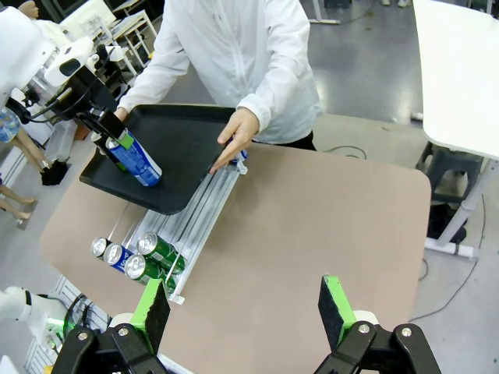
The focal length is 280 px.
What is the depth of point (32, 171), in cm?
309.2
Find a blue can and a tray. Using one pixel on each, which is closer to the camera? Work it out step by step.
Blue can: pixel (132, 155), depth ≈ 49.6 cm
Tray: pixel (179, 134), depth ≈ 67.3 cm
Comparison: 49.6 < 67.3
Closer to the camera: blue can
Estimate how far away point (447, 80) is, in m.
0.737
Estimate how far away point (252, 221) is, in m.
0.656
